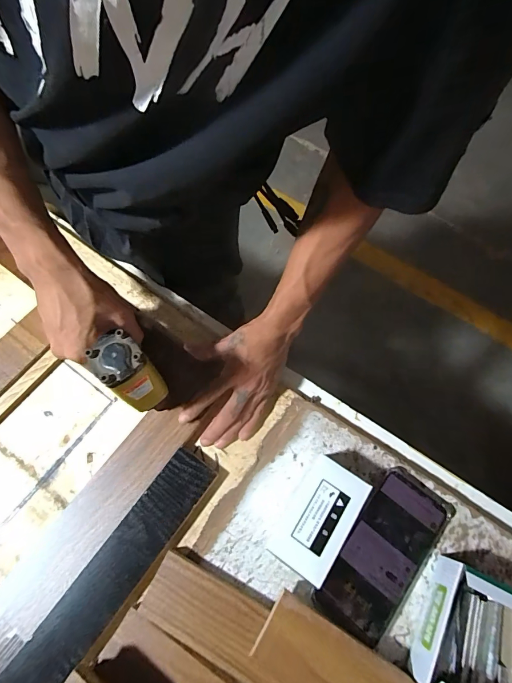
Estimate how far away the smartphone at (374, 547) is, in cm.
38.2
